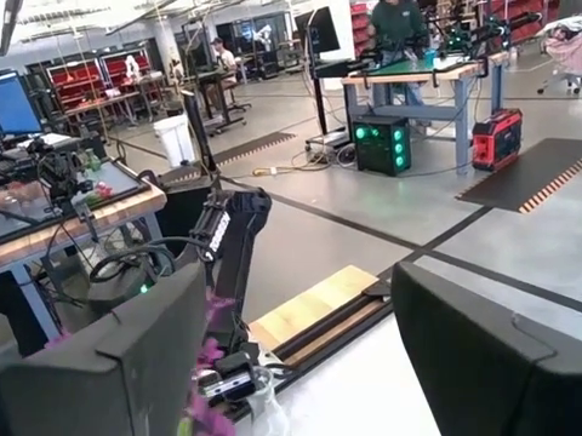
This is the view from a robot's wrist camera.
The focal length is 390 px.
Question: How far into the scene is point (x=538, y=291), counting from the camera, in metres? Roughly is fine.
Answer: 2.0 m.

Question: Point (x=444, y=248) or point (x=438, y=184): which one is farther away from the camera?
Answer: Point (x=438, y=184).

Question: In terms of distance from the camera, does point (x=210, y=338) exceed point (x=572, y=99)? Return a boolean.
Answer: False

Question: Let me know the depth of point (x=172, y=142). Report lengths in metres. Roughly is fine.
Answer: 4.7 m.

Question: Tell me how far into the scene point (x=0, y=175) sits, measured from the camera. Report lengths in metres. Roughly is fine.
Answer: 2.0 m.

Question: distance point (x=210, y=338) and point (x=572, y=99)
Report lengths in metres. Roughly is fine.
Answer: 5.2 m.

